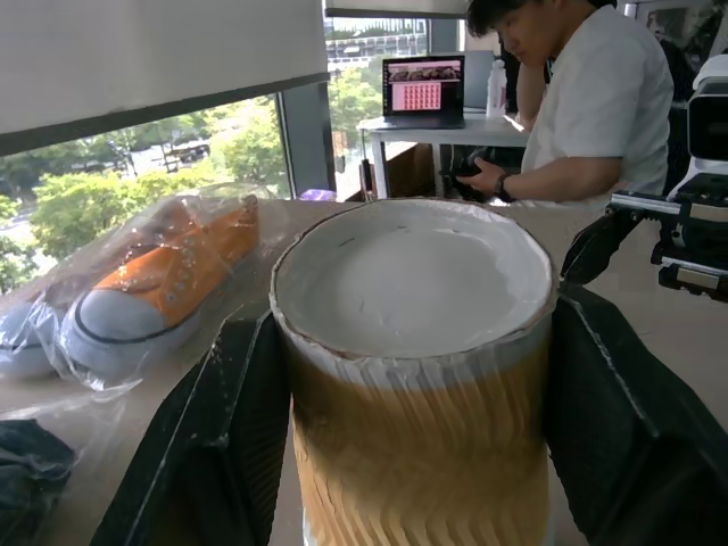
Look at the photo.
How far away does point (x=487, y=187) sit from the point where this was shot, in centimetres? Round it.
110cm
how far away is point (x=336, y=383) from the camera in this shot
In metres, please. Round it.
0.07m
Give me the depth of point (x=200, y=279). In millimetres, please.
413mm
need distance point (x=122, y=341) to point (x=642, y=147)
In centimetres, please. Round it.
94cm
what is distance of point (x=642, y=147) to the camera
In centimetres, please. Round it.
86cm
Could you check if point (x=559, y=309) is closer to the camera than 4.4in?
Yes
